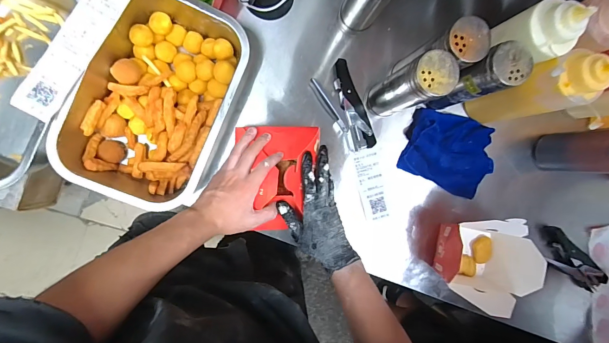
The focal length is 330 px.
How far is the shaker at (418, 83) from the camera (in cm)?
52.0
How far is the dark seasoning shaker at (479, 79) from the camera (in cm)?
53.8
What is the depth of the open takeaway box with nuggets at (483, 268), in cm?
60.5
